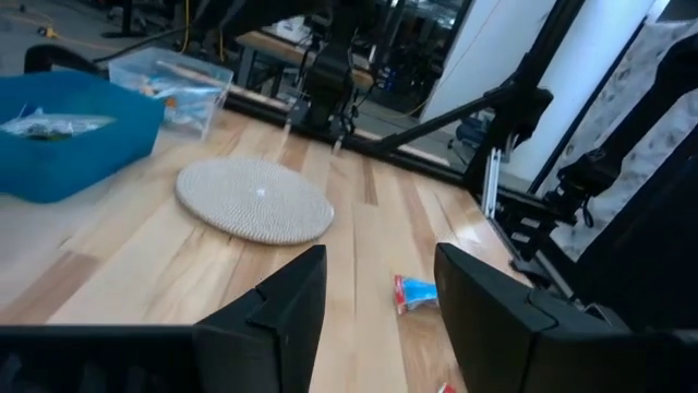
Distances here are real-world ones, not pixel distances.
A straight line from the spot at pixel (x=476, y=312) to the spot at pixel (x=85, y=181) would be 404 mm long.
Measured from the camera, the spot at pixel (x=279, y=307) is 66 mm away.
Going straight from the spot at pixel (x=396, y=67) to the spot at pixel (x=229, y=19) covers 3051 mm.
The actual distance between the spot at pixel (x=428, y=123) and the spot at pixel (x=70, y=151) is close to 592 mm.
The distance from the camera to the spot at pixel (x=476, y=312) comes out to 78 mm.
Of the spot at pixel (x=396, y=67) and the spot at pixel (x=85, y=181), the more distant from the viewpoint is the spot at pixel (x=396, y=67).
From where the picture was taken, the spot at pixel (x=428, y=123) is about 726 mm away.
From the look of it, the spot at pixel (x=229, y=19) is 294 mm from the camera.
